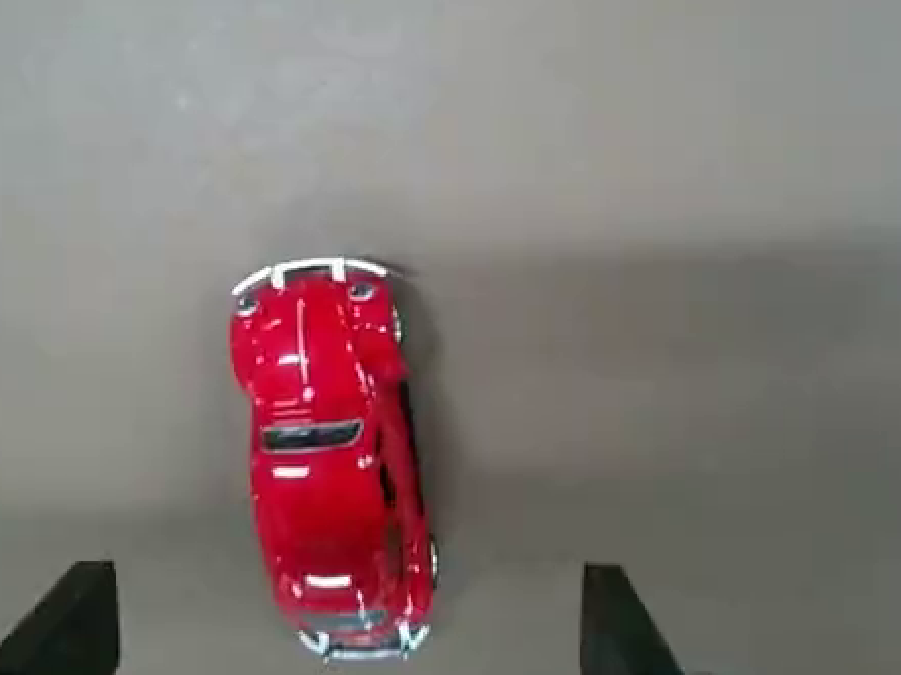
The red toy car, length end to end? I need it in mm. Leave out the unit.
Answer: 114
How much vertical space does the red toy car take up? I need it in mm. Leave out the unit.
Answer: 37
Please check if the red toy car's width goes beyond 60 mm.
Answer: No
